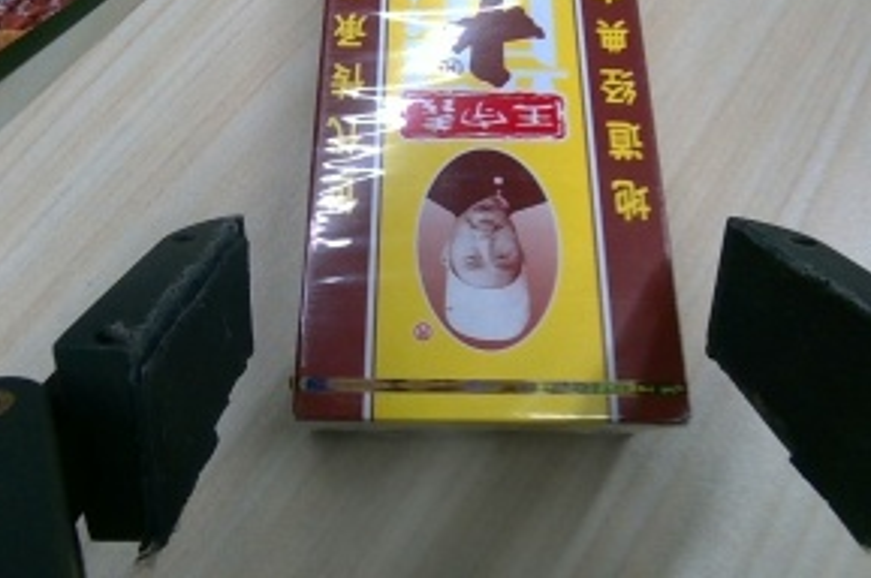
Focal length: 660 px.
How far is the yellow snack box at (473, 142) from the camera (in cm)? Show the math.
True size ~ 6.1 cm
Endpoints: (314, 142), (655, 142)
Size in pixels = 655 - 314 = 341 px
Distance from the camera = focal length * true size / size in pixels = 660 * 6.1 / 341 = 11.8 cm
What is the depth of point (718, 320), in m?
0.094
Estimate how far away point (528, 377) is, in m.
0.101
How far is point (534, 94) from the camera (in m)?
0.120
